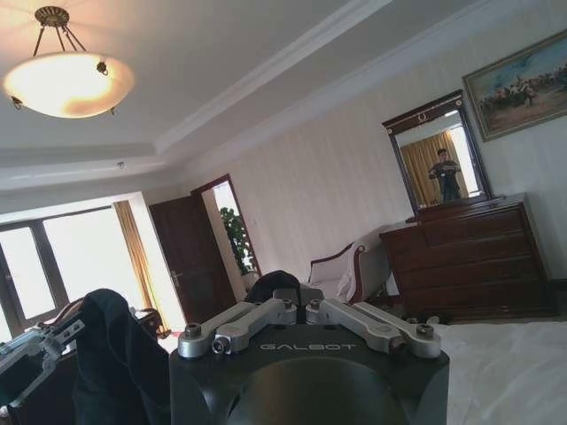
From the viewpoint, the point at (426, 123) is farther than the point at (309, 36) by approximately 0.5 m.
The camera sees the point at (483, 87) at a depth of 2.9 m.
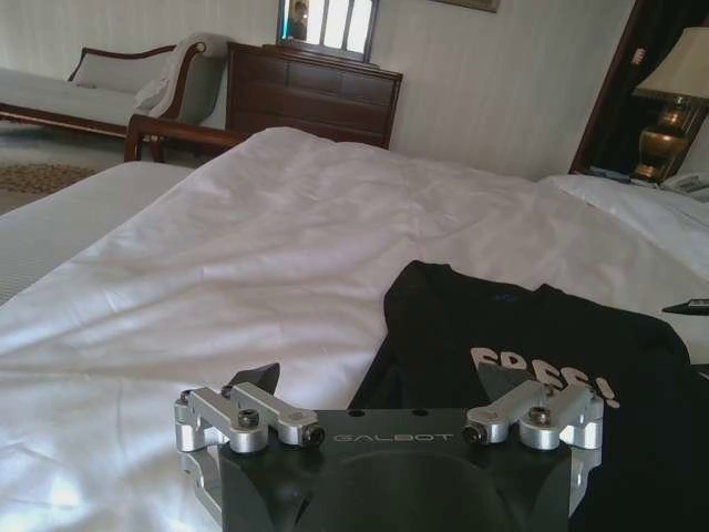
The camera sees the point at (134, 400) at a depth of 0.3 m.
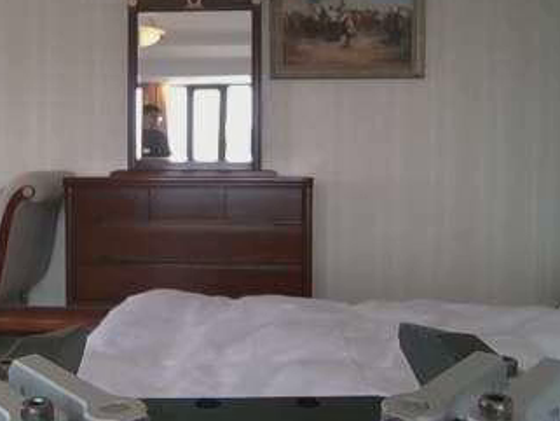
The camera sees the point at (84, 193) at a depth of 3.1 m.
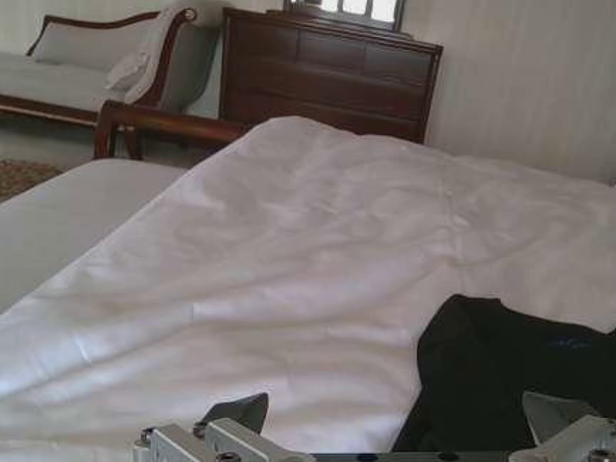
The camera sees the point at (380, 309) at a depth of 0.6 m.
